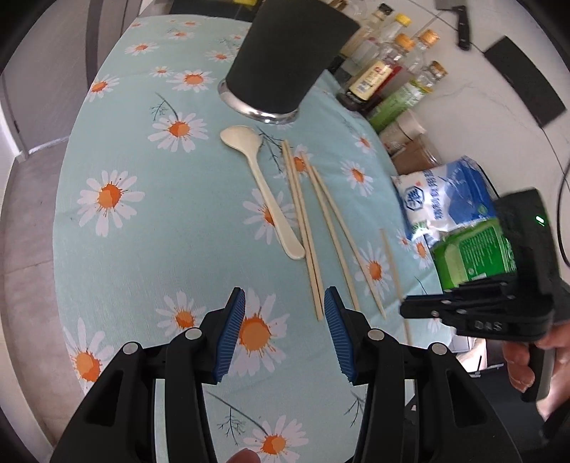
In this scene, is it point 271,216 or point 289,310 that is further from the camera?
point 271,216

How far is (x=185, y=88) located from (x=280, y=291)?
10.31 inches

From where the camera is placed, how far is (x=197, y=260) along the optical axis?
15.5 centimetres

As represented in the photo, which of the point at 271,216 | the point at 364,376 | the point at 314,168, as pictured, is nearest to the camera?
the point at 364,376

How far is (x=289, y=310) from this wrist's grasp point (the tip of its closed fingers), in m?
0.050

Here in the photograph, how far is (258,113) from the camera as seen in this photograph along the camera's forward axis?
233 mm

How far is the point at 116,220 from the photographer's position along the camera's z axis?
0.432 ft

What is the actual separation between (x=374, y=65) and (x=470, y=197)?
0.275 m

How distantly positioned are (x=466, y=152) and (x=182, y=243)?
44.6cm

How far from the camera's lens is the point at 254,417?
5.00 inches

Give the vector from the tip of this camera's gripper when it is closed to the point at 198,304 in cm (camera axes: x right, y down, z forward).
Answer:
(-6.3, 1.3, 1.3)

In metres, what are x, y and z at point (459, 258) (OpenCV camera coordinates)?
(0.288, 0.033, 0.283)

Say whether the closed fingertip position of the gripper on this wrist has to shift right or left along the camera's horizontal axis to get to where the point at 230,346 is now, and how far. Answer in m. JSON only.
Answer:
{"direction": "left", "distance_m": 0.024}

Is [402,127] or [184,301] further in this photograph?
[402,127]

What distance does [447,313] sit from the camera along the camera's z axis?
5.16 inches

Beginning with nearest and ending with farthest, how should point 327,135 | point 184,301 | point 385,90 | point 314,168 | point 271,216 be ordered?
point 184,301, point 271,216, point 314,168, point 327,135, point 385,90

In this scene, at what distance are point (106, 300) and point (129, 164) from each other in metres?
0.116

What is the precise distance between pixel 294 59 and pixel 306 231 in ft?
0.592

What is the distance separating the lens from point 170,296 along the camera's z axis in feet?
0.446

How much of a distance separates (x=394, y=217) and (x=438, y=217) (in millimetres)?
84

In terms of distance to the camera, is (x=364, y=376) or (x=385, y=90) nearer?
(x=364, y=376)

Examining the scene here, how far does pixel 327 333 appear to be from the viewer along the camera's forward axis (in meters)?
0.183

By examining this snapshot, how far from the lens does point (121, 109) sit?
15.7 centimetres

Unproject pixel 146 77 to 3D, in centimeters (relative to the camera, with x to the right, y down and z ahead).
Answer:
(-18.3, -21.1, 18.3)

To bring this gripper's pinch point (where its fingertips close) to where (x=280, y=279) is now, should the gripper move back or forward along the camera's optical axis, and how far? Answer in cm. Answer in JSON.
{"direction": "forward", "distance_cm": 5.1}

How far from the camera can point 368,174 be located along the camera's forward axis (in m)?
0.302

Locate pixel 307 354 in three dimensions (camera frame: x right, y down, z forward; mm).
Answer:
(18, 98, 167)
